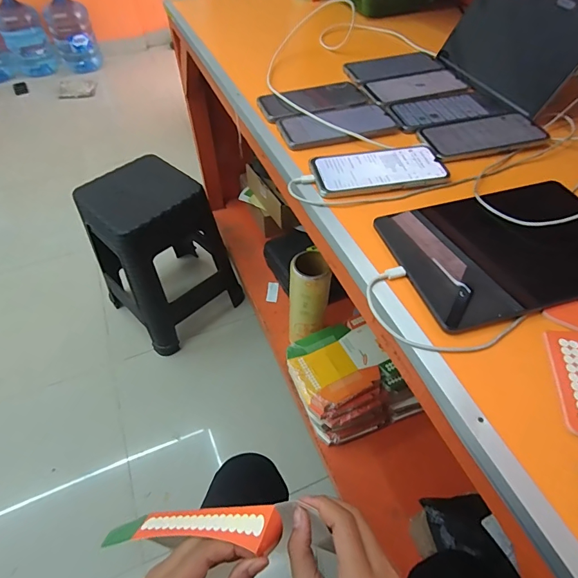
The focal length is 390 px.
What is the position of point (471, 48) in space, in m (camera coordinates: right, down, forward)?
(0.317, -0.417, 0.680)

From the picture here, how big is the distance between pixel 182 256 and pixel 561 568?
1512mm

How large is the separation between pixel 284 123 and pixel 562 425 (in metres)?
0.503

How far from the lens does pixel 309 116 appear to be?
0.602 m

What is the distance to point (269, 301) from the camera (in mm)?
1242

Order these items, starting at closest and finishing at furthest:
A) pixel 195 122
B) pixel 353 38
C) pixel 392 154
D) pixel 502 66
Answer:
pixel 392 154
pixel 502 66
pixel 353 38
pixel 195 122

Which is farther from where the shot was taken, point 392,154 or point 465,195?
point 392,154

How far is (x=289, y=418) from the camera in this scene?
1.367m

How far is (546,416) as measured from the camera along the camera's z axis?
31.7 centimetres

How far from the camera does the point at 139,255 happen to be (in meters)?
1.072

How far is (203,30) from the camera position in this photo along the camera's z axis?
1.108 meters

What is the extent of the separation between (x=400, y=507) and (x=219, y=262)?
853 mm

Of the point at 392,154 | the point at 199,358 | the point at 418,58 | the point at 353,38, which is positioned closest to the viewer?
the point at 392,154

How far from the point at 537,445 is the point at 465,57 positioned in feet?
2.173

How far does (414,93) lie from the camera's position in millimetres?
656

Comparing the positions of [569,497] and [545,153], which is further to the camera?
[545,153]

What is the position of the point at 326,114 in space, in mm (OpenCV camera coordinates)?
(57, -270, 607)

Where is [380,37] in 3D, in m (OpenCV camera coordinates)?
(0.199, -0.548, 0.851)

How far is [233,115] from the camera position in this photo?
696 mm

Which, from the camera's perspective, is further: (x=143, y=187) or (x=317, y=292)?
(x=143, y=187)

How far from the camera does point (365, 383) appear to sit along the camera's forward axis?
88.1 cm

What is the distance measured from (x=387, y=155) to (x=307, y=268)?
401mm

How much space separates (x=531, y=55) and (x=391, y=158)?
1.026 ft
